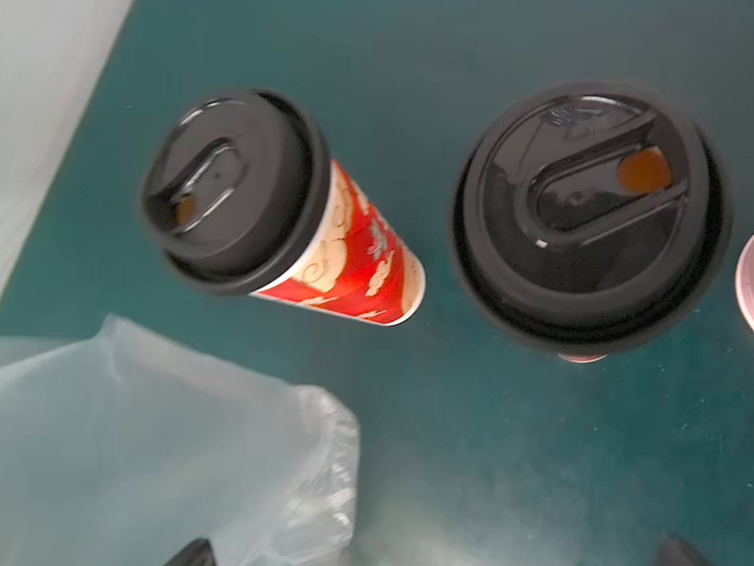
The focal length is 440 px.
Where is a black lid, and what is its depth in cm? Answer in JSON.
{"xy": [588, 258], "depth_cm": 13.3}
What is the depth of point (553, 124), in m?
0.141
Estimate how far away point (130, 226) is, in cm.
46.4
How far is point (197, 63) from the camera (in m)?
0.477
